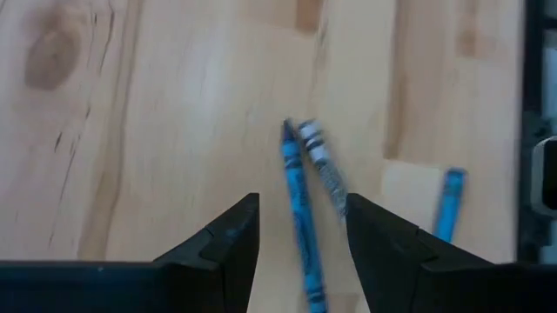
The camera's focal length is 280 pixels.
Picture a shutter sliding down over the image from the top. Which gets covered first: the grey-white paper-wrapped crayon near [310, 127] or the blue crayon near [314, 286]?
the grey-white paper-wrapped crayon
Reading the photo as a north-up map, which of the grey-white paper-wrapped crayon near [310, 127] or the blue crayon near [314, 286] would you reach first when walking in from its southern edge?
the blue crayon
